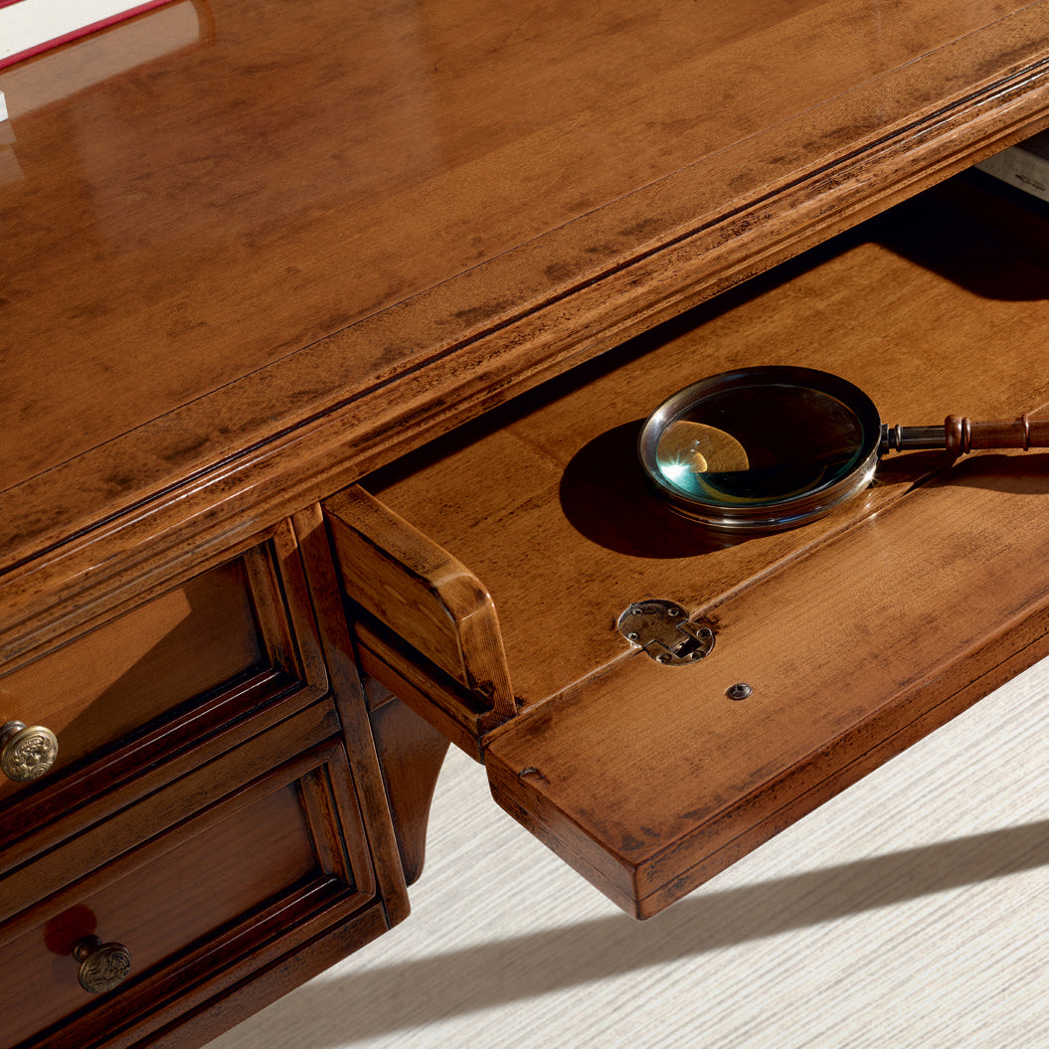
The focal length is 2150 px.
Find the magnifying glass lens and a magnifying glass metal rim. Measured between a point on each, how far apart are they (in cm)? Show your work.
Magnifying glass lens: at (759, 443), depth ≈ 84.9 cm
Magnifying glass metal rim: at (764, 508), depth ≈ 80.8 cm
Gap across the image ≈ 2.6 cm
Depth gap = 84.9 - 80.8 = 4.1 cm
Straight-line distance = √(gap across the image² + depth gap²) = √(2.6² + 4.1²) = 4.9 cm
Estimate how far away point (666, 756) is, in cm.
72.3
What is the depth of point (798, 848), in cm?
97.1
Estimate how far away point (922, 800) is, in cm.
98.6
